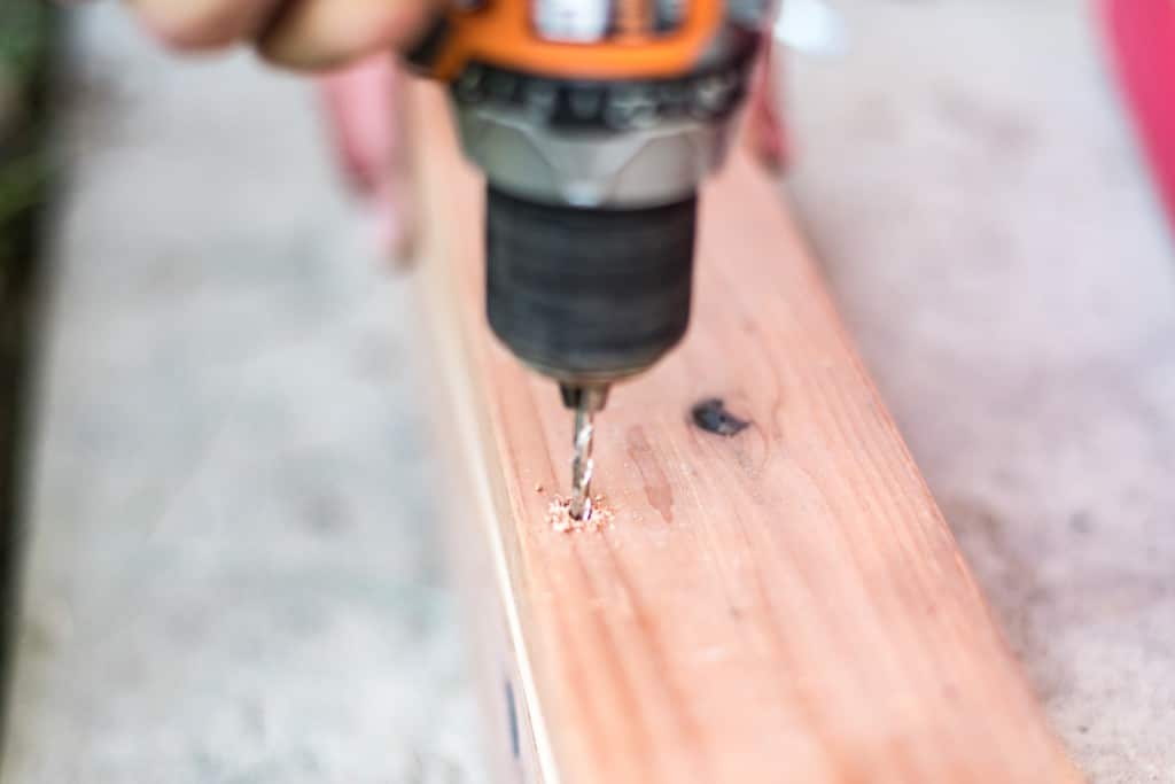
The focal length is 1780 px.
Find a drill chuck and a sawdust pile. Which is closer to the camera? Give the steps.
Drill chuck: pixel (588, 285), depth ≈ 34.5 cm
Sawdust pile: pixel (577, 526), depth ≈ 38.7 cm
Compare the depths: 34.5 < 38.7
Answer: drill chuck
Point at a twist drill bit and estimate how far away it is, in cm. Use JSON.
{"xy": [582, 460], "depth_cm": 38.4}
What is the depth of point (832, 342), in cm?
43.8
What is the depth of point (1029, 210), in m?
0.58
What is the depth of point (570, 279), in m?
0.35
